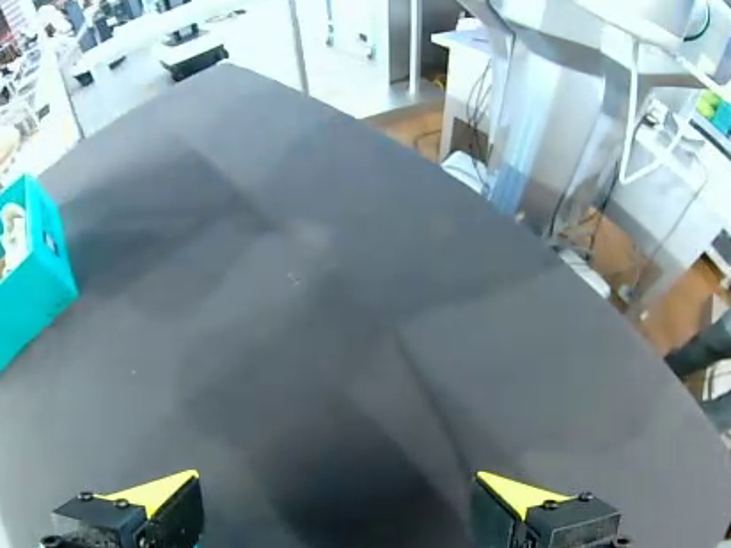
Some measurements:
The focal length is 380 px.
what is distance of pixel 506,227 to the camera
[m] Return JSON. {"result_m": 0.57}
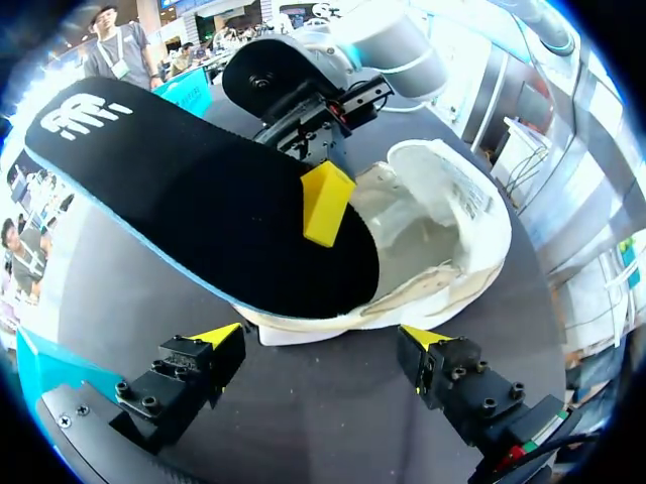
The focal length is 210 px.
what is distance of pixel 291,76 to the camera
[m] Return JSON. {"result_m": 0.11}
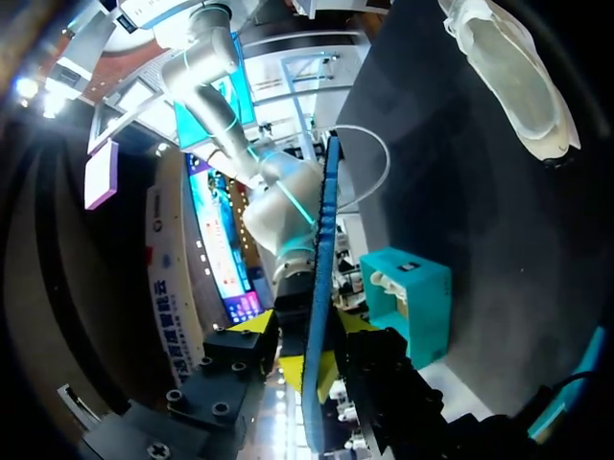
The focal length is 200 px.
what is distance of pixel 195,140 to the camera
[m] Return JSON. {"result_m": 1.29}
